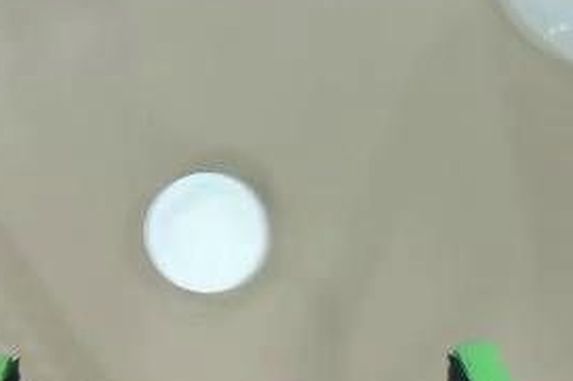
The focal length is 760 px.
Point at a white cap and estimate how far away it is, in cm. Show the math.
Location: (205, 232)
Edge pixels: (144, 233), (270, 233)
Span in the image = 270 - 144 = 126 px
Real span ≈ 5.7 cm
Distance from the camera = focal length × real span / span in the image = 760 × 5.7 / 126 = 34.4 cm
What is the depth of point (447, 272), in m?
0.35
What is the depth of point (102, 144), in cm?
35.6
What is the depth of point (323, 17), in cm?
37.6
